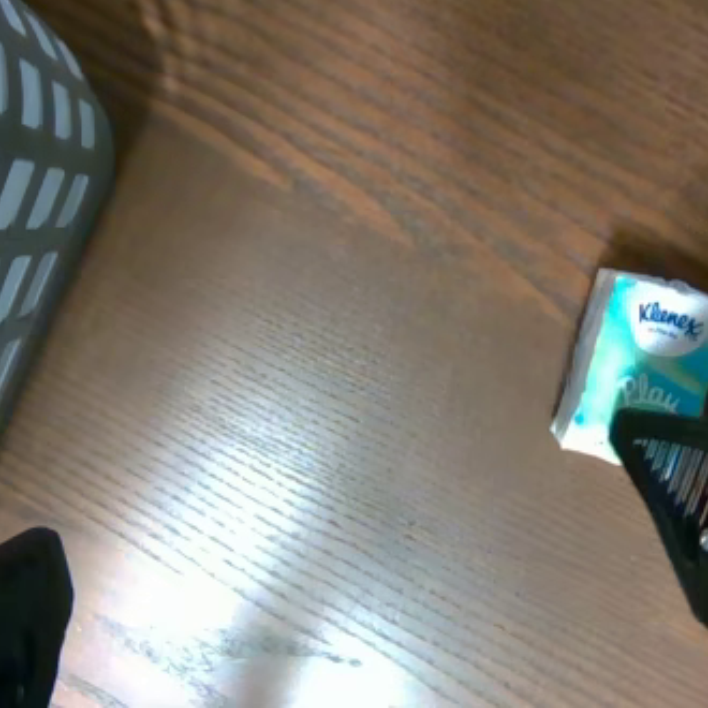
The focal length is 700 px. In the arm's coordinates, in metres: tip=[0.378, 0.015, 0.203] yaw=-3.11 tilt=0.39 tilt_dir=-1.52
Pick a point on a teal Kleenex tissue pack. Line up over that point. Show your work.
Teal Kleenex tissue pack: pixel (655, 325)
Going straight down, the gripper lands at: (398, 366)
Offset right in the image ≈ 0.100 m
Offset up in the image ≈ 0.022 m
Image right, in the arm's axes = (cos(yaw), sin(yaw)) = (cos(-3.11), sin(-3.11)) = (-1.000, -0.032)
Image up, in the arm's axes = (-sin(yaw), cos(yaw)) = (0.032, -1.000)
Move = offset right · image right + offset up · image up = 0.100 · (-1.000, -0.032) + 0.022 · (0.032, -1.000) = (-0.099, -0.025) m
Goal = tip + move = (0.378, 0.015) + (-0.099, -0.025) = (0.279, -0.010) m
Distance to move = √((-0.099)² + (-0.025)²) = 0.102 m
Already lined up (within 0.02 m)? 0.102 ≥ 0.02, so no
